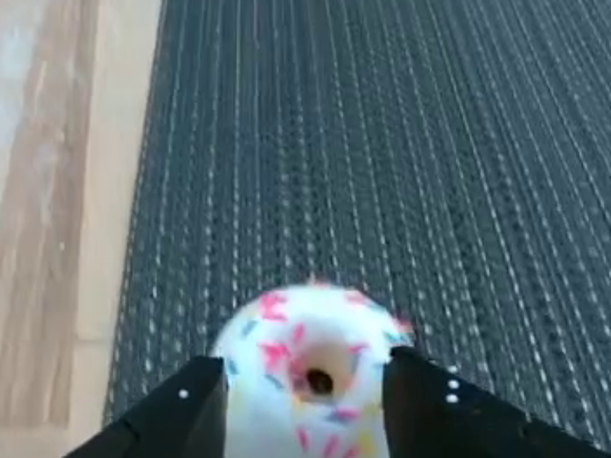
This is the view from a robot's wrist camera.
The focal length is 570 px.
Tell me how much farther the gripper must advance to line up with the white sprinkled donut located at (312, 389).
Still 1.1 centimeters.
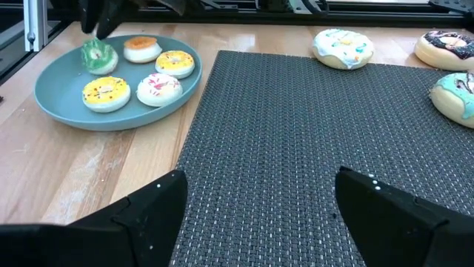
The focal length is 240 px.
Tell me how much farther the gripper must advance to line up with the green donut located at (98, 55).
Still 22.5 centimeters.
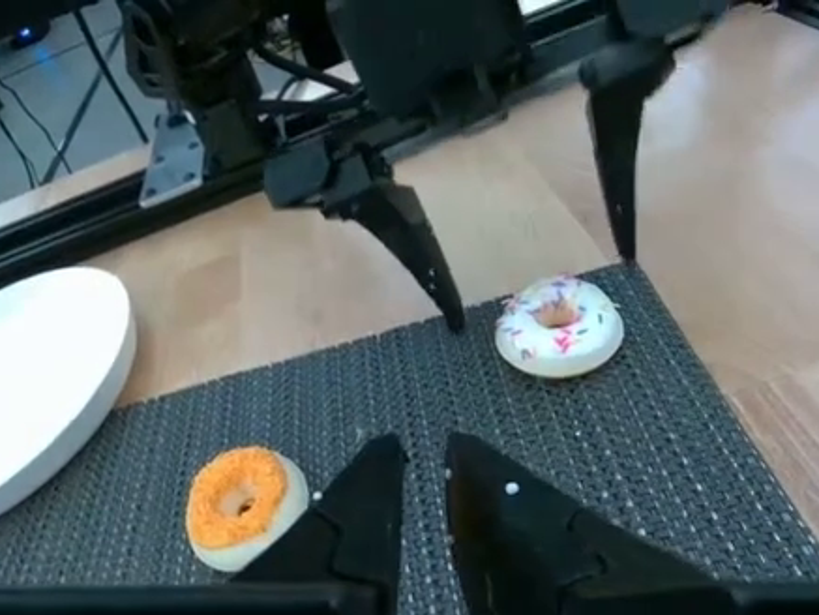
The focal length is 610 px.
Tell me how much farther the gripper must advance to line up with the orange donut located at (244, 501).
Still 10.6 centimeters.
